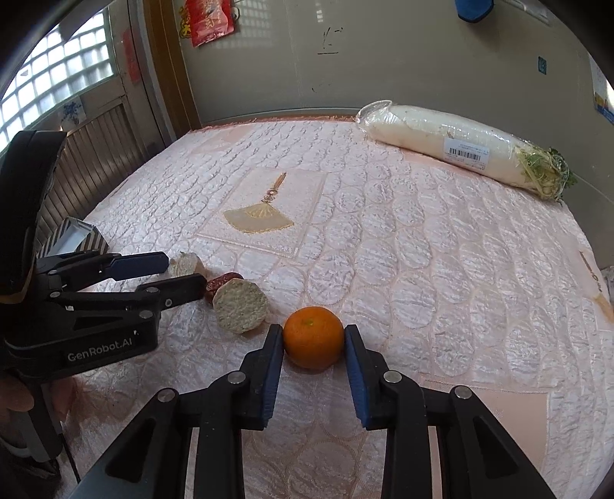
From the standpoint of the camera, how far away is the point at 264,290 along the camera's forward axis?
0.155m

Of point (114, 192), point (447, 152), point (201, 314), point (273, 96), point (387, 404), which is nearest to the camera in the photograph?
point (387, 404)

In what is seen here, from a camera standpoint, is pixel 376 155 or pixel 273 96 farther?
pixel 273 96

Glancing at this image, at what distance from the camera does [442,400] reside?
0.213 ft

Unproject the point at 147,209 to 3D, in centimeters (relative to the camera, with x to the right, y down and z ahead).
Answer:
(-21.6, -8.5, 25.8)

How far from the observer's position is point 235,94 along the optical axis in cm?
53.2

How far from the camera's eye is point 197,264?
0.154 m

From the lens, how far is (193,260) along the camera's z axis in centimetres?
15.5

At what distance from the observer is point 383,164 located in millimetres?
253

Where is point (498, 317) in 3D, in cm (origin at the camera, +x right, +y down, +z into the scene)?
(12.7, 3.0, 11.8)

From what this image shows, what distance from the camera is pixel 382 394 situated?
0.072 meters

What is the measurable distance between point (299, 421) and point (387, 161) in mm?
282

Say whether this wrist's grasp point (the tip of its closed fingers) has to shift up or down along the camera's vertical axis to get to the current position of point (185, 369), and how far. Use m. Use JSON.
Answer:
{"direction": "down", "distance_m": 0.023}

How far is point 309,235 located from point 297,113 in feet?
1.753

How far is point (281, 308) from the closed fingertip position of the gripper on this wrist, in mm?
28

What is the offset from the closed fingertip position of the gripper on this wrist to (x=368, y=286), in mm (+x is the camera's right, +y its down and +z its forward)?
(38, -27, 20)

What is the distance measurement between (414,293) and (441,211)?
0.333ft

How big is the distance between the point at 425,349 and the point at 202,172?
0.342m

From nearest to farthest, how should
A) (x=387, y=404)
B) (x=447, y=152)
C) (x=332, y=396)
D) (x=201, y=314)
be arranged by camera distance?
(x=387, y=404) → (x=332, y=396) → (x=201, y=314) → (x=447, y=152)

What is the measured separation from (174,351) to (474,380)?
0.184 meters

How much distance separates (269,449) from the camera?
92mm

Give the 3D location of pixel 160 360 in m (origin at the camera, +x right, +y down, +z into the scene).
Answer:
(-0.098, 0.058, 0.127)

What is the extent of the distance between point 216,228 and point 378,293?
0.154 metres

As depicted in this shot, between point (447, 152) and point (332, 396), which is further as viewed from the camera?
point (447, 152)

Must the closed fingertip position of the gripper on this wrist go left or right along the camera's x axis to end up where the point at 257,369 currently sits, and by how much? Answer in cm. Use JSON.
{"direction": "left", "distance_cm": 2.0}

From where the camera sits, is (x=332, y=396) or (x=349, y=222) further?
(x=349, y=222)

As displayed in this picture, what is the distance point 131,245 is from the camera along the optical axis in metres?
0.211
